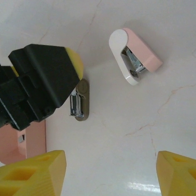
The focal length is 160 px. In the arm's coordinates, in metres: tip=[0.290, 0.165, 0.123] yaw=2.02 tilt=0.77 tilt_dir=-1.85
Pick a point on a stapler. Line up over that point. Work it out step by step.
Stapler: pixel (134, 56)
Spot straight below the gripper: (168, 131)
Offset right in the picture ~ -0.030 m
Offset up in the picture ~ 0.085 m
Picture right, in the arm's axes = (cos(yaw), sin(yaw)) = (cos(2.02), sin(2.02)) = (-0.434, 0.901)
Picture up, in the arm's axes = (-sin(yaw), cos(yaw)) = (-0.901, -0.434)
Move = offset right * picture right + offset up * picture up = -0.030 * (-0.434, 0.901) + 0.085 * (-0.901, -0.434) = (-0.064, -0.064) m
Goal = tip + move = (0.290, 0.165) + (-0.064, -0.064) = (0.226, 0.101) m
Length of the move = sqrt((-0.064)**2 + (-0.064)**2) = 0.091 m
Lined up to begin with (within 0.02 m)? 0.091 >= 0.02, so no
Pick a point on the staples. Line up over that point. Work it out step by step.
Staples: pixel (73, 107)
Spot straight below the gripper: (168, 131)
Offset right in the picture ~ -0.137 m
Offset up in the picture ~ 0.024 m
Picture right, in the arm's axes = (cos(yaw), sin(yaw)) = (cos(2.02), sin(2.02)) = (-0.434, 0.901)
Picture up, in the arm's axes = (-sin(yaw), cos(yaw)) = (-0.901, -0.434)
Move = offset right * picture right + offset up * picture up = -0.137 * (-0.434, 0.901) + 0.024 * (-0.901, -0.434) = (0.038, -0.134) m
Goal = tip + move = (0.290, 0.165) + (0.038, -0.134) = (0.328, 0.031) m
Length of the move = sqrt(0.038**2 + (-0.134)**2) = 0.139 m
Lined up to begin with (within 0.02 m)? 0.139 >= 0.02, so no
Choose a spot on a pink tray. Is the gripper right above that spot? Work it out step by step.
Pink tray: pixel (35, 139)
Spot straight below the gripper: (168, 131)
Offset right in the picture ~ -0.237 m
Offset up in the picture ~ -0.038 m
Picture right, in the arm's axes = (cos(yaw), sin(yaw)) = (cos(2.02), sin(2.02)) = (-0.434, 0.901)
Picture up, in the arm's axes = (-sin(yaw), cos(yaw)) = (-0.901, -0.434)
Move = offset right * picture right + offset up * picture up = -0.237 * (-0.434, 0.901) + (-0.038) * (-0.901, -0.434) = (0.137, -0.197) m
Goal = tip + move = (0.290, 0.165) + (0.137, -0.197) = (0.427, -0.032) m
Length of the move = sqrt(0.137**2 + (-0.197)**2) = 0.240 m
Lined up (within 0.02 m)? 0.240 >= 0.02, so no
